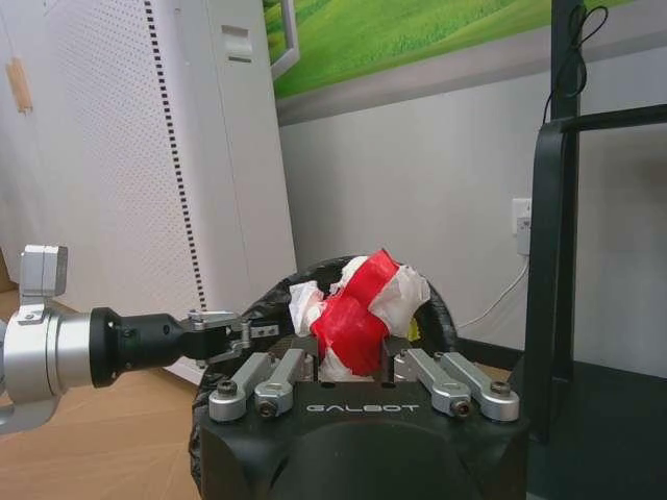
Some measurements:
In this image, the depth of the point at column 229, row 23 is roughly 889 millimeters.
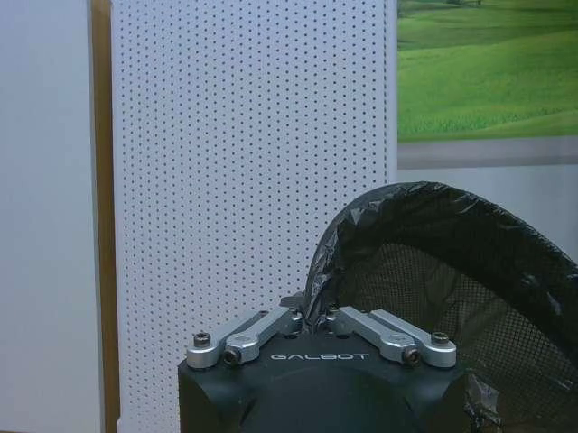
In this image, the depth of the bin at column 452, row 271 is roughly 295 millimeters.
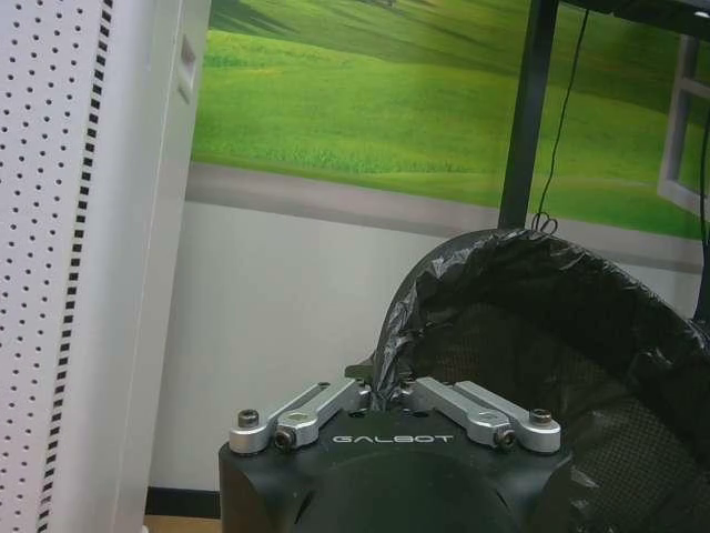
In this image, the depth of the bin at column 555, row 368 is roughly 294 millimeters.
